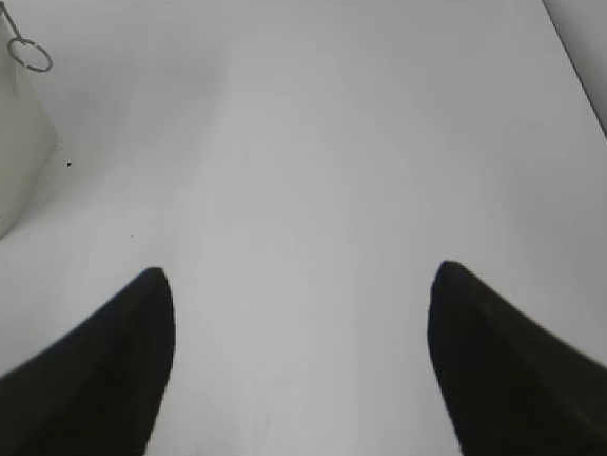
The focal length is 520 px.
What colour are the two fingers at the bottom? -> Black
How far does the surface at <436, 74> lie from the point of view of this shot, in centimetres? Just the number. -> 47.7
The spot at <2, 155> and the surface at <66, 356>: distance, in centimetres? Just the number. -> 30.5
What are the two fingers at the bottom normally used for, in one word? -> Gripping
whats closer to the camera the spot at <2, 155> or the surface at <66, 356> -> surface at <66, 356>
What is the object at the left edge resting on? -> A plain, flat surface
